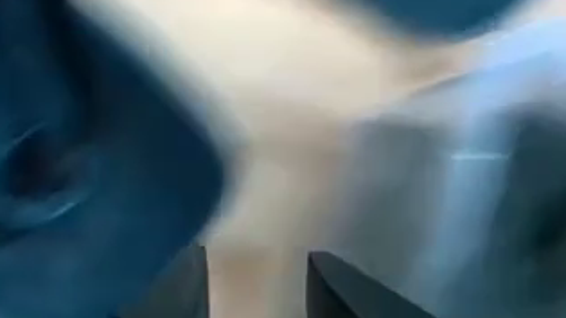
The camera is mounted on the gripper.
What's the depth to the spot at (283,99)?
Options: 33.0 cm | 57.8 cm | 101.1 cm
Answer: 33.0 cm
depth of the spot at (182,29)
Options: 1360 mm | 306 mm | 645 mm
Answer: 306 mm
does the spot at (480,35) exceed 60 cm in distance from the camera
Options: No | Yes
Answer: No
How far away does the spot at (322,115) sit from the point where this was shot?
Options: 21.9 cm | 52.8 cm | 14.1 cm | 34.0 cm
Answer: 34.0 cm
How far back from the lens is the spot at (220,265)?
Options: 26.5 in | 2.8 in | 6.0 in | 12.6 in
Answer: 12.6 in
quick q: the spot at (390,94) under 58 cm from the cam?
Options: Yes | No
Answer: Yes
